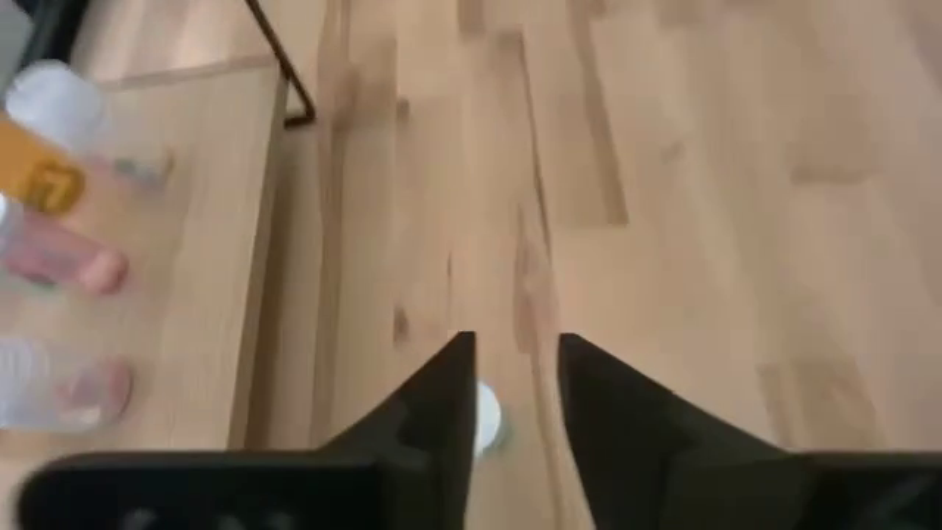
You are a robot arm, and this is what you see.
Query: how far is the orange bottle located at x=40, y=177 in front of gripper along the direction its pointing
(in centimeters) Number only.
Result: 15.3
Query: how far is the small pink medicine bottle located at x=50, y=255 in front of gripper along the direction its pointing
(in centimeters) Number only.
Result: 9.7
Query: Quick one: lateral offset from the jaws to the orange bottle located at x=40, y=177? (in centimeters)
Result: left: 24.0
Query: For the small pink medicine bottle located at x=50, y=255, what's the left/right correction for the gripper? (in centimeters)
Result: left: 19.5
